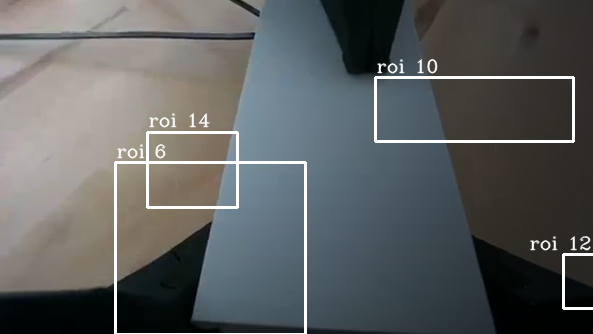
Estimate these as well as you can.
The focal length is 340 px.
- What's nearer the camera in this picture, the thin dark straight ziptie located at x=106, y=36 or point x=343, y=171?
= point x=343, y=171
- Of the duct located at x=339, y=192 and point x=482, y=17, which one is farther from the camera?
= point x=482, y=17
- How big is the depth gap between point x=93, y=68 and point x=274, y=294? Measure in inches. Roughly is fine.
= 4
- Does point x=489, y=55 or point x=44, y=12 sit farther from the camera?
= point x=44, y=12
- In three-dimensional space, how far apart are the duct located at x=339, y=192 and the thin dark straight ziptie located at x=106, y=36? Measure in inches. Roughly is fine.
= 7
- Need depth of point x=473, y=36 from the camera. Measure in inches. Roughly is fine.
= 7
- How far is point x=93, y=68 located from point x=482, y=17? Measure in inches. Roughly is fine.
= 8
